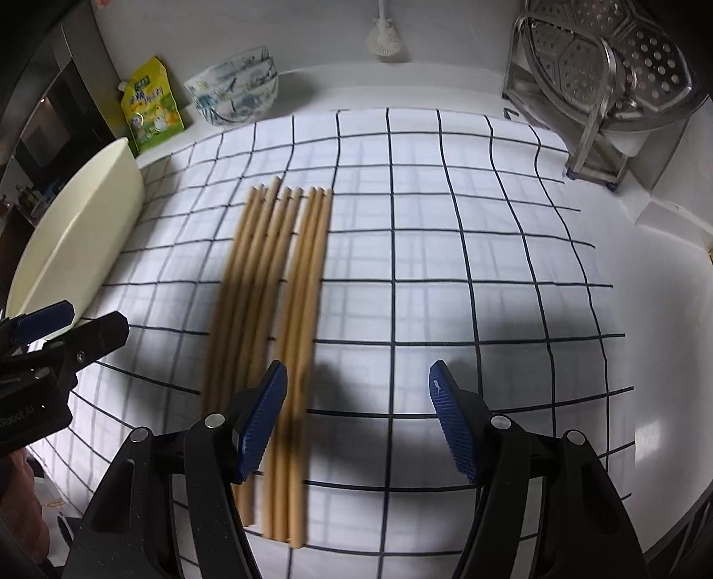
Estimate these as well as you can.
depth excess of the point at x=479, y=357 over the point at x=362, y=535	0.036 m
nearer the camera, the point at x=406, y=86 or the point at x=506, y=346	The point at x=506, y=346
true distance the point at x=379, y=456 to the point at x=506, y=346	0.091 m
